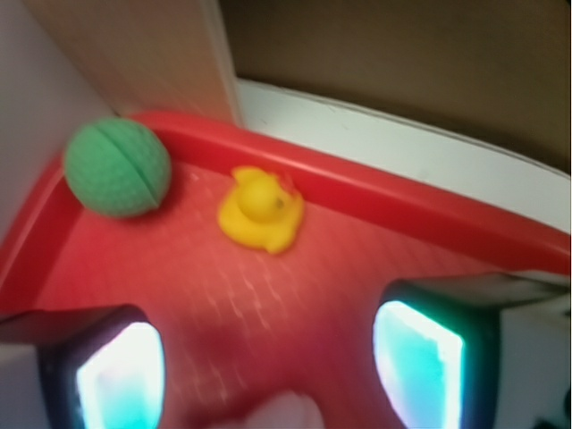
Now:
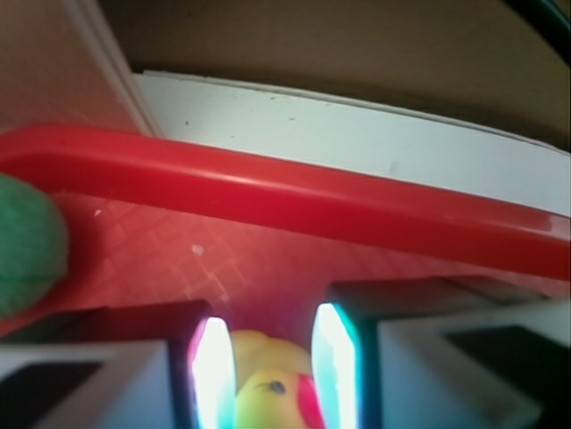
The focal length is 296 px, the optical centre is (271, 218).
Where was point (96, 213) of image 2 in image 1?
[195, 179]
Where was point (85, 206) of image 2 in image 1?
[188, 172]
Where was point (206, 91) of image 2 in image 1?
[281, 99]
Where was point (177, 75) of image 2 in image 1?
[260, 85]
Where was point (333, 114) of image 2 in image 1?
[379, 127]
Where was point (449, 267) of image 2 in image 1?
[454, 256]
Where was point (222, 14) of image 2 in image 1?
[302, 44]
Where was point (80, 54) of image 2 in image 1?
[212, 69]
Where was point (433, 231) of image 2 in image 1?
[442, 222]
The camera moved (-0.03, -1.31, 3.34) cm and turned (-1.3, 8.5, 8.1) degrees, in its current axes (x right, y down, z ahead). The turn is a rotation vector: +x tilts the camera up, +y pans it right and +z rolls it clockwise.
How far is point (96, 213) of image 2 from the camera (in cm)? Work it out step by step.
Match in image 1: (195, 179)
Lens distortion: small
Corrected for the turn = (195, 179) rotated by (1.3, -8.5, -8.1) degrees = (140, 185)
Parallax in x = 140 − 96 = 44 px
Pixels from centre = 140 − 271 = -131 px
Depth = (focal length × move right − pixels from centre × move ahead) ÷ parallax = (296 × (-0.03) − (-131) × 3.34) ÷ 44 = (-8.88 − (-437.54)) ÷ 44 = 428.66 ÷ 44 = 9.7 cm
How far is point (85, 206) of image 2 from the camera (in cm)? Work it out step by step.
Match in image 1: (188, 172)
Lens distortion: too large to triangulate
Estimated depth ≈ 9.6 cm
